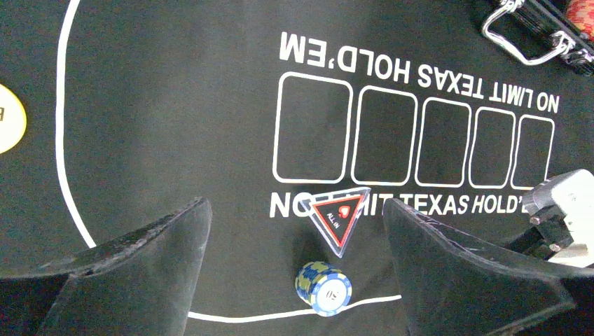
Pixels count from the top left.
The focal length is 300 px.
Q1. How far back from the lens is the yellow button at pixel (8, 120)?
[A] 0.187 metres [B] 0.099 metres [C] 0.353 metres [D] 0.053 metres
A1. [A]

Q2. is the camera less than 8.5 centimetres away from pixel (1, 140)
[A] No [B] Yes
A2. [A]

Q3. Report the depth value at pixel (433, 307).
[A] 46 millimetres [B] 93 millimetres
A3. [B]

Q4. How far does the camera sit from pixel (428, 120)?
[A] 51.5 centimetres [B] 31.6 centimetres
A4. [B]

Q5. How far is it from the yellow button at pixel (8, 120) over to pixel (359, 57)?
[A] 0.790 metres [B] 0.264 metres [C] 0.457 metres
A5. [B]

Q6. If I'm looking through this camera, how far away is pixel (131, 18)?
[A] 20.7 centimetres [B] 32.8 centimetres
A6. [A]

